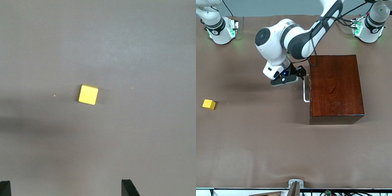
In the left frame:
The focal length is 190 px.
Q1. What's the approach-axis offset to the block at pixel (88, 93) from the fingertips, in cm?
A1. About 39.6 cm

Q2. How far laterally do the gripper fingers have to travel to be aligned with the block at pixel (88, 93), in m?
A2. Right 0.044 m

